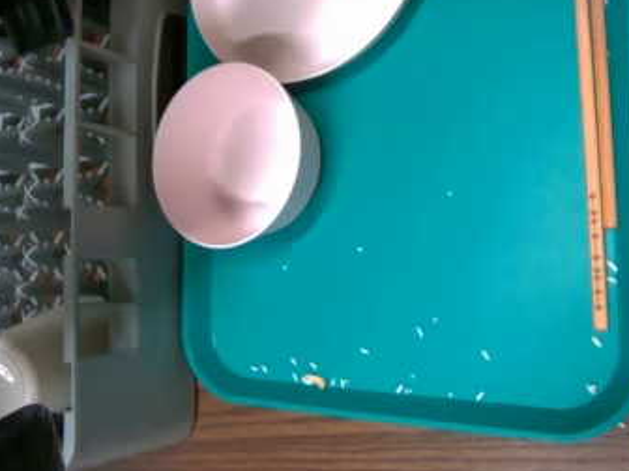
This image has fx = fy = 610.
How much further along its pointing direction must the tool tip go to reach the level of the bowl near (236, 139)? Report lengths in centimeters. 33.8 centimeters
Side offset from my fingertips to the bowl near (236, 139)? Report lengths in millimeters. 79 millimeters to the left
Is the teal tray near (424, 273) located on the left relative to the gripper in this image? no
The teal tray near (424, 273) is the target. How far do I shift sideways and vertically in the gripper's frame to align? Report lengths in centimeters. 4.6 centimeters to the right; 11.4 centimeters down
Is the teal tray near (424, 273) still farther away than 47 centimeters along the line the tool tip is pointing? no
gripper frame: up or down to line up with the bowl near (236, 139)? down
